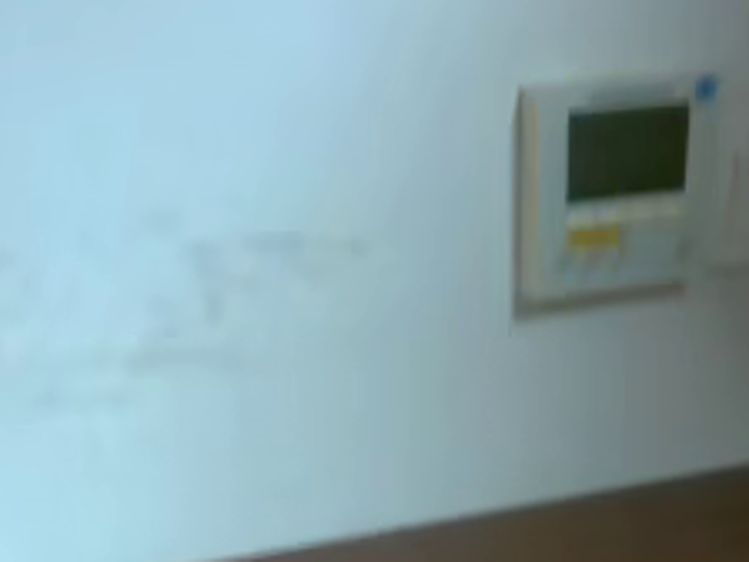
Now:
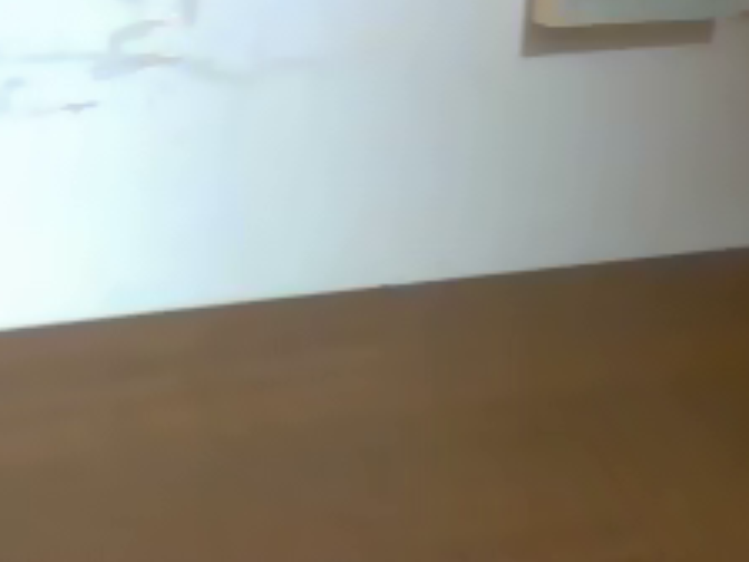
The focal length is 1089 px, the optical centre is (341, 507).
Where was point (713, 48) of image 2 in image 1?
[687, 301]
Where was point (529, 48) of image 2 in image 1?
[520, 317]
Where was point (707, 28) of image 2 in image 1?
[679, 285]
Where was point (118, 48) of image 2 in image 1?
[153, 348]
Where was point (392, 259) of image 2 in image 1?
[407, 504]
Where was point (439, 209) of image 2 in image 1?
[447, 457]
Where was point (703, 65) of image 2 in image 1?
[679, 315]
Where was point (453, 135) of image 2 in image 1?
[455, 394]
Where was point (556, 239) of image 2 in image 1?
[557, 474]
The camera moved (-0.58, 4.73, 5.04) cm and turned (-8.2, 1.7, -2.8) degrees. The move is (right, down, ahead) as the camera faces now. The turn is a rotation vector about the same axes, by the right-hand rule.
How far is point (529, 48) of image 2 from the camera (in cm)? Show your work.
Match in image 1: (520, 317)
Lens distortion: small
Corrected for the turn = (520, 317) rotated by (8.2, -1.7, 2.8) degrees = (506, 161)
Parallax in y = 161 − 48 = 113 px
Pixels from centre = 161 − 507 = -346 px
Depth = (focal length × move down − pixels from centre × move ahead) ÷ parallax = (1089 × 4.73 − (-346) × 5.04) ÷ 113 = (5150.97 − (-1743.84)) ÷ 113 = 6894.81 ÷ 113 = 61.0 cm
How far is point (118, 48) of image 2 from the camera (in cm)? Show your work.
Match in image 1: (153, 348)
Lens distortion: small
Corrected for the turn = (153, 348) rotated by (8.2, -1.7, 2.8) degrees = (125, 173)
Parallax in y = 173 − 48 = 125 px
Pixels from centre = 173 − 507 = -334 px
Depth = (focal length × move down − pixels from centre × move ahead) ÷ parallax = (1089 × 4.73 − (-334) × 5.04) ÷ 125 = (5150.97 − (-1683.36)) ÷ 125 = 6834.33 ÷ 125 = 54.7 cm
